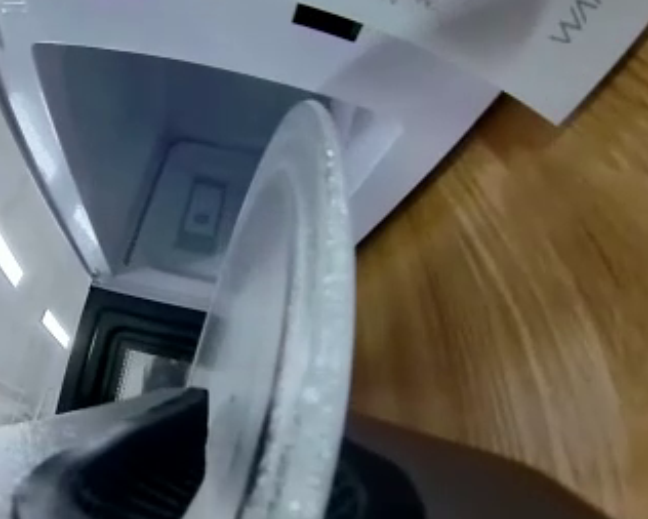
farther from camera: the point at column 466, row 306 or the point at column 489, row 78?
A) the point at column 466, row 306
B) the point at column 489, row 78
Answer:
A
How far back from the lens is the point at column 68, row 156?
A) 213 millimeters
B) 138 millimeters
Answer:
B
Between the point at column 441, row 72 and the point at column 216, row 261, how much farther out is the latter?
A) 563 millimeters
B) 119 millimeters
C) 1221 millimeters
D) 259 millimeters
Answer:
D
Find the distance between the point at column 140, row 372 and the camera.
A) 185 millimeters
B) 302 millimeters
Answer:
B
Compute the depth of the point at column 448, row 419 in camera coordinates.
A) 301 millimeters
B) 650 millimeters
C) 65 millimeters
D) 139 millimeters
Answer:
D
